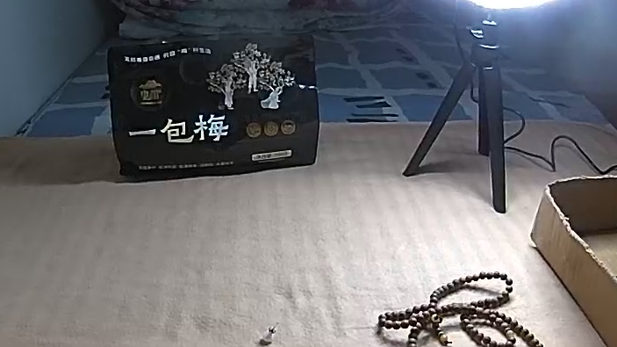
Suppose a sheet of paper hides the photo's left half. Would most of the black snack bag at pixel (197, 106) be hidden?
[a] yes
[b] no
[a] yes
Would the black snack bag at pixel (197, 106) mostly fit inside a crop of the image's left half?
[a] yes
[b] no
[a] yes
